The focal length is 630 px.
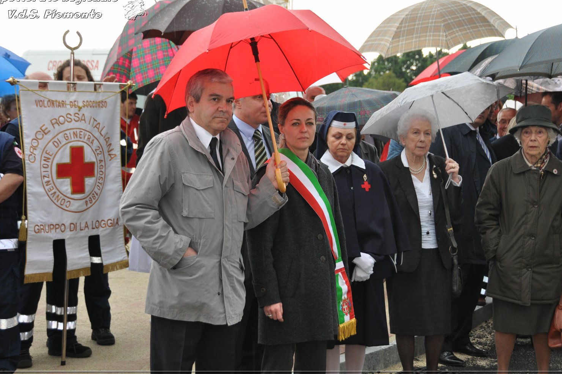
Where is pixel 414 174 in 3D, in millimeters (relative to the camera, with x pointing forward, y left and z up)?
(5132, -1097, 101)

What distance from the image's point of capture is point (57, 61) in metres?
19.0

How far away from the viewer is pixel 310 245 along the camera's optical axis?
3.97 metres

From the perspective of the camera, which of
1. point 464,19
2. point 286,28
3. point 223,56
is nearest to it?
point 286,28

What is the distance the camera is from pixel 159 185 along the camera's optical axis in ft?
10.9

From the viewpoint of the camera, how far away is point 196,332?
345 centimetres

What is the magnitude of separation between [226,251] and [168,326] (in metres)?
0.51

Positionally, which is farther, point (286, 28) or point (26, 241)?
point (26, 241)

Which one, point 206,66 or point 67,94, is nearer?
point 206,66

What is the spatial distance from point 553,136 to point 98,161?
3.91 m

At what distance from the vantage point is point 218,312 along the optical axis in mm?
3383

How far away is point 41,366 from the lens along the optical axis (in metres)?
5.58

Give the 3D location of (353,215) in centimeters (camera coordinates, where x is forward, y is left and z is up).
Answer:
(465, -53, -21)

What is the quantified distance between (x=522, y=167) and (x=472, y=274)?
155 centimetres

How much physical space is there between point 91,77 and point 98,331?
8.36 ft

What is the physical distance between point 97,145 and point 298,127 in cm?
240

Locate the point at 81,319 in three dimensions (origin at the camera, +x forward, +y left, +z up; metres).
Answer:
(7.20, 2.28, -1.52)

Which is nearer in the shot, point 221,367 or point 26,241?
point 221,367

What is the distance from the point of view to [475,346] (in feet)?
20.7

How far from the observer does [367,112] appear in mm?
7255

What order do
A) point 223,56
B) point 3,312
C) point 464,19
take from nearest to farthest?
point 223,56 < point 3,312 < point 464,19

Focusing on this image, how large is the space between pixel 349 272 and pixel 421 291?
0.72m

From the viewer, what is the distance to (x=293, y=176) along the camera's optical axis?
4.02 metres
